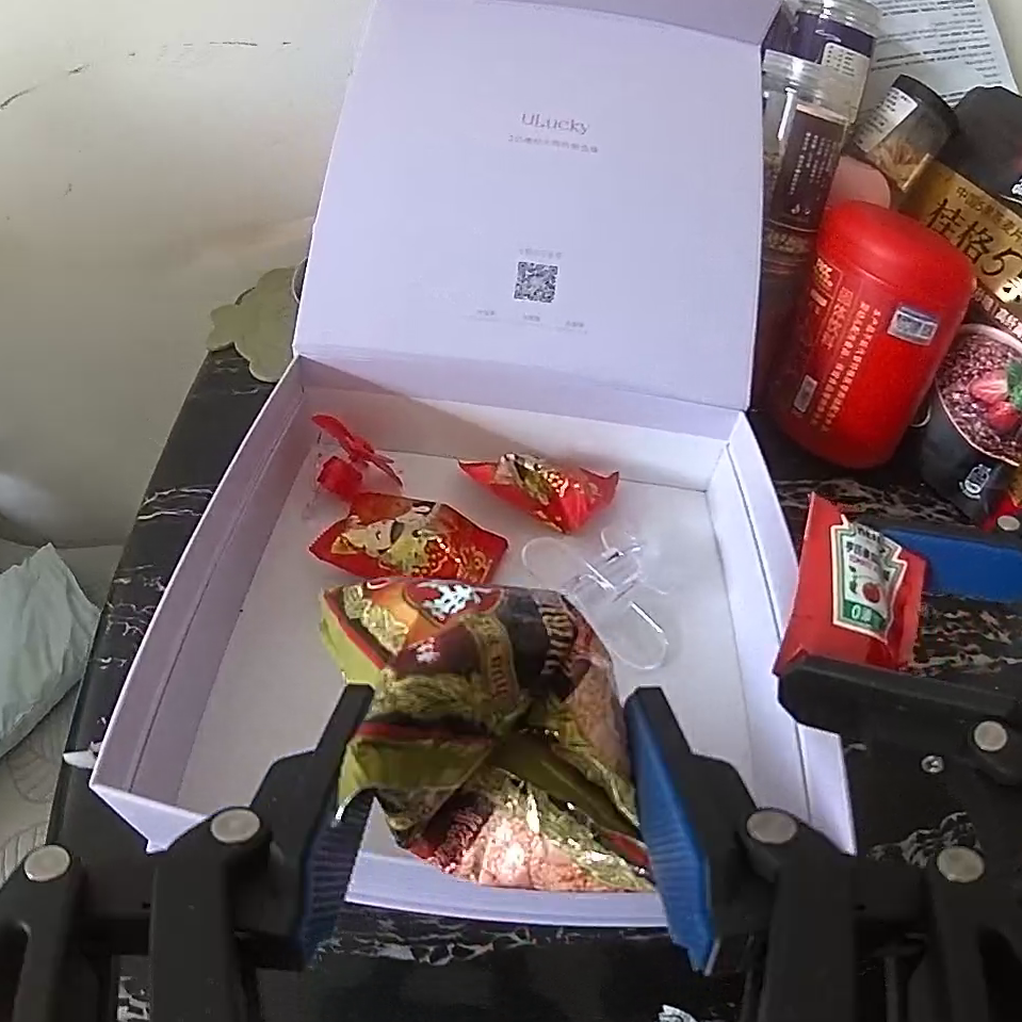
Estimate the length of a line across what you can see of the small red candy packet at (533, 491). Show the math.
Actual size: about 6.2 cm
Edges: (475, 480), (605, 506)
Size in the image = sqrt((605 - 475)^2 + (506 - 480)^2) = 133 px
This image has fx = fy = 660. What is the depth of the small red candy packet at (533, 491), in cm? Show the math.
Distance = focal length * actual size / size in the image = 660 * 6.2 / 133 = 30.8 cm
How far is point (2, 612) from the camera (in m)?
0.467
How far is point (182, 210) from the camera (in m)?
0.436
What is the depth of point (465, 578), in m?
0.260
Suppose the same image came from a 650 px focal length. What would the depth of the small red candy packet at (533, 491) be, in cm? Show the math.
Distance = focal length * actual size / size in the image = 650 * 6.2 / 133 = 30.3 cm
